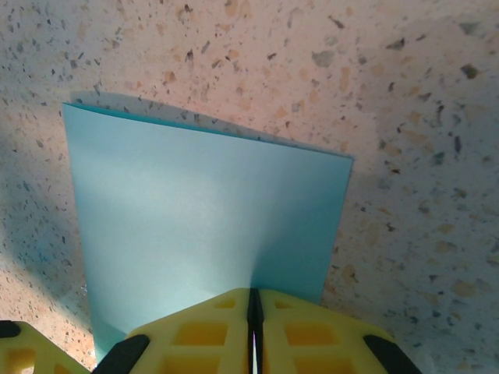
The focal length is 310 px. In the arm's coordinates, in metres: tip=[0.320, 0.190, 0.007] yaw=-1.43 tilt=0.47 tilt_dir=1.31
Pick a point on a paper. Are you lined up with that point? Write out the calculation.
Paper: at (202, 210)
Spot straight below the gripper: (256, 301)
Gap right in the picture ≈ -0.017 m
Gap up in the picture ≈ 0.028 m
Picture right, in the arm's axes = (cos(yaw), sin(yaw)) = (cos(-1.43), sin(-1.43)) = (0.140, -0.990)
Picture up, in the arm's axes = (-sin(yaw), cos(yaw)) = (0.990, 0.140)
Move = gap right × picture right + gap up × picture up = -0.017 × (0.140, -0.990) + 0.028 × (0.990, 0.140) = (0.025, 0.021) m
Goal = tip + move = (0.320, 0.190) + (0.025, 0.021) = (0.345, 0.211) m
Length of the move = √(0.025² + 0.021²) = 0.033 m
Lined up (within 0.02 m)? 0.033 ≥ 0.02, so no
